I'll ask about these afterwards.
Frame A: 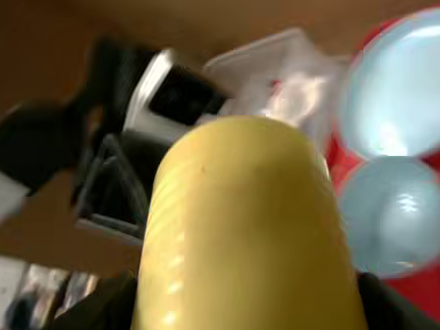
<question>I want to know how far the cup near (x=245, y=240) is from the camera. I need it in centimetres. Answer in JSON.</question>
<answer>{"estimate_cm": 7.5}</answer>
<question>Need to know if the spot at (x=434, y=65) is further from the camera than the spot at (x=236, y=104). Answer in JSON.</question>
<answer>{"estimate": false}</answer>
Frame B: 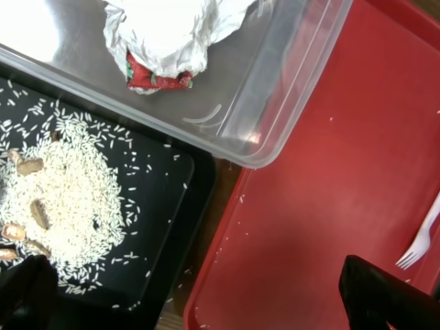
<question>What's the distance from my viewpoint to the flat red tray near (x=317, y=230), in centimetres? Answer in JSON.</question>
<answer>{"estimate_cm": 33.6}</answer>
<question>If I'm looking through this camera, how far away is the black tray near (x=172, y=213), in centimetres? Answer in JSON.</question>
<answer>{"estimate_cm": 28.5}</answer>
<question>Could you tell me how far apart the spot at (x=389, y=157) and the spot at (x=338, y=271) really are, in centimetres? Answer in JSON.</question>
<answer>{"estimate_cm": 14.2}</answer>
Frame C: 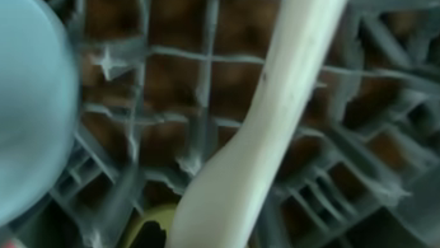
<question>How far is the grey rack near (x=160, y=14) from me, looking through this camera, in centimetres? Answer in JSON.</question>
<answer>{"estimate_cm": 23.1}</answer>
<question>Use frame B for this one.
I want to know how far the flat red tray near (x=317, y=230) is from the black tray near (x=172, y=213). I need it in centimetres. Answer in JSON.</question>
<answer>{"estimate_cm": 16.3}</answer>
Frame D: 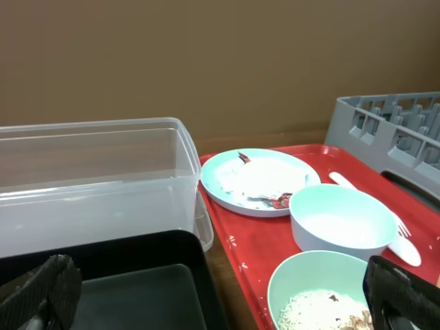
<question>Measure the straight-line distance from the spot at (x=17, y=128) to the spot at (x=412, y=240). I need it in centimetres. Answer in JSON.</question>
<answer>{"estimate_cm": 53.1}</answer>
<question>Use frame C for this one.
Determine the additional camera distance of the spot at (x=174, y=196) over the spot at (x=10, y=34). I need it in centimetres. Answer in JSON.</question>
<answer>{"estimate_cm": 9.6}</answer>
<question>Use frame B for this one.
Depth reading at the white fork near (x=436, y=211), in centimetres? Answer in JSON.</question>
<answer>{"estimate_cm": 38.2}</answer>
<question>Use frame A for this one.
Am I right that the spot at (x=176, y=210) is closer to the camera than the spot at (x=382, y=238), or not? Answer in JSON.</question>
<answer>{"estimate": true}</answer>
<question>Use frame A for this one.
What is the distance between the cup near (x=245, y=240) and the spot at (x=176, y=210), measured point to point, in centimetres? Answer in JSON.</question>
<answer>{"estimate_cm": 2.2}</answer>
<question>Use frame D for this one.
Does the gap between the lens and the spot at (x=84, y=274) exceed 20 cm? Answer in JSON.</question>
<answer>{"estimate": true}</answer>
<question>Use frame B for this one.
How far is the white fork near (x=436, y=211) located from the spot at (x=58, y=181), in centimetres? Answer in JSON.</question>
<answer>{"estimate_cm": 42.9}</answer>
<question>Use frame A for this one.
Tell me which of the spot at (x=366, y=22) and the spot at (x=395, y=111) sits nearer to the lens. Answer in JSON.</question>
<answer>{"estimate": "spot at (x=395, y=111)"}</answer>
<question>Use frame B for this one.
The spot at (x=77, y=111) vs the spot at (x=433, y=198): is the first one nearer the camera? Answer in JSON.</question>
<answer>{"estimate": true}</answer>
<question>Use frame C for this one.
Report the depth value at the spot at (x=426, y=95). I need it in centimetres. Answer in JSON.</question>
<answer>{"estimate_cm": 23.5}</answer>
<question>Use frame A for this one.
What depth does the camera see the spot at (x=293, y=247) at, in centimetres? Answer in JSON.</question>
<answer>{"estimate_cm": 7.6}</answer>
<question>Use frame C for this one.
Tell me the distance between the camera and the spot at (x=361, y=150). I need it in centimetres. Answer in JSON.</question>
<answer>{"estimate_cm": 19.8}</answer>
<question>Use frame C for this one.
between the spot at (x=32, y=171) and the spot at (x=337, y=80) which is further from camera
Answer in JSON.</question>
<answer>{"estimate": "spot at (x=337, y=80)"}</answer>
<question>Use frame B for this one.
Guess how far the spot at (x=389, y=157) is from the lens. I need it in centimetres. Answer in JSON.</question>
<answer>{"estimate_cm": 35.1}</answer>
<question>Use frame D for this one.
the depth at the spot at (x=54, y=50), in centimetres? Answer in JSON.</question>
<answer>{"estimate_cm": 48.5}</answer>
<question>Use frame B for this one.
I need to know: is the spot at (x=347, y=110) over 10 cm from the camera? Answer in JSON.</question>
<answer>{"estimate": true}</answer>
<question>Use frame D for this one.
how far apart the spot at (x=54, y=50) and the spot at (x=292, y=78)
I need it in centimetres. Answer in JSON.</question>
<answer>{"estimate_cm": 45.1}</answer>
